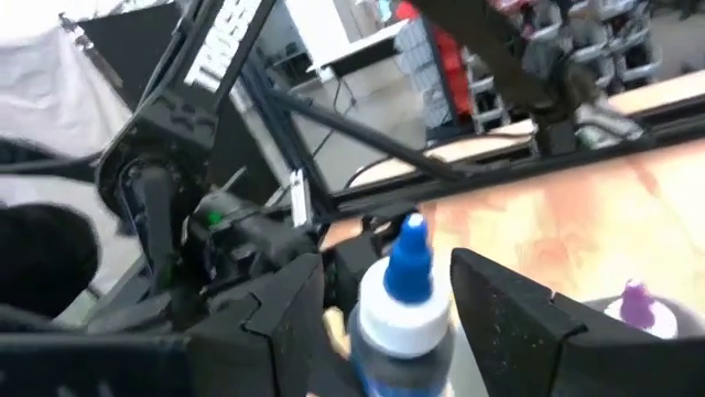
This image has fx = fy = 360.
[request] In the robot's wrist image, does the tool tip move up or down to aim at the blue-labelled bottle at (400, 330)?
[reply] down
